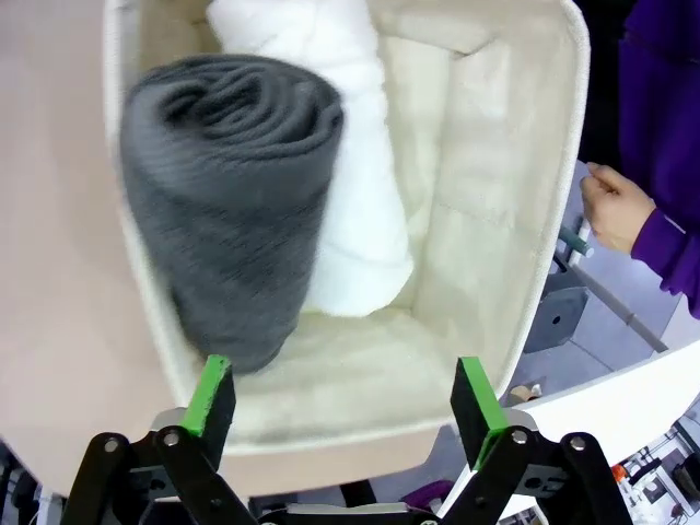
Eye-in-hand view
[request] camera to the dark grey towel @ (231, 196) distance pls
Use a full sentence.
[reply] The dark grey towel @ (231, 196) has a depth from the camera of 5.3 inches.
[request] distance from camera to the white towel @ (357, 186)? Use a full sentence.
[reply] The estimated depth of the white towel @ (357, 186) from the camera is 8.7 inches.
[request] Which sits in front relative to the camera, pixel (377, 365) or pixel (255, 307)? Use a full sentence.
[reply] Checking pixel (377, 365) against pixel (255, 307), the one with less depth is pixel (255, 307).
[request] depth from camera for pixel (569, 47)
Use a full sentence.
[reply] From the lens, pixel (569, 47) is about 6.9 inches away.
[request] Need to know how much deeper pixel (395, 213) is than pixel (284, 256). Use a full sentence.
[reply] Pixel (395, 213) is farther from the camera than pixel (284, 256) by 3.0 inches.
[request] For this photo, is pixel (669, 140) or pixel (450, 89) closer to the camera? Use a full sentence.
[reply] Of the two, pixel (669, 140) and pixel (450, 89), the one nearest the camera is pixel (450, 89).
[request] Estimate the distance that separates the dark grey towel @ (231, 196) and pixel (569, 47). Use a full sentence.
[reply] The straight-line distance between the dark grey towel @ (231, 196) and pixel (569, 47) is 7.7 inches.
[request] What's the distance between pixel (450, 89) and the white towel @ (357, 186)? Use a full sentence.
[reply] The distance separating pixel (450, 89) and the white towel @ (357, 186) is roughly 5.1 inches.
